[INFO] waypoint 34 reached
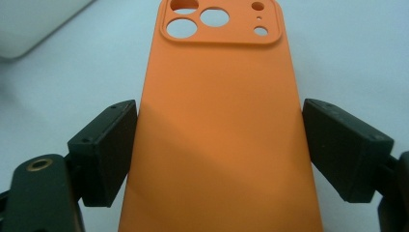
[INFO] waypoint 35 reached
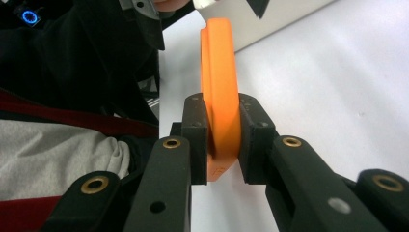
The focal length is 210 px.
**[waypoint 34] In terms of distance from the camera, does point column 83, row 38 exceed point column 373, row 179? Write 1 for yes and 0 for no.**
1

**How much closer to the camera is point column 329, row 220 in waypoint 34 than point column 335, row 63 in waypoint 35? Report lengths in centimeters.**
14.4cm.

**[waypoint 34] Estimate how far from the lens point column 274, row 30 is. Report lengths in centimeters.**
9.9cm.

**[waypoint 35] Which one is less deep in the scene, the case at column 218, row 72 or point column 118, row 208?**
Point column 118, row 208.

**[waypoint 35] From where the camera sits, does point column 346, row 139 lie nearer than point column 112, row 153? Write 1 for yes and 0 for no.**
1

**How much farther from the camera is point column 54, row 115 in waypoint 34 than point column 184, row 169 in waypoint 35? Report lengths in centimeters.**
11.9cm.

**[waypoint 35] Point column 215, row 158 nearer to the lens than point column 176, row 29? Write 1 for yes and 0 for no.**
1

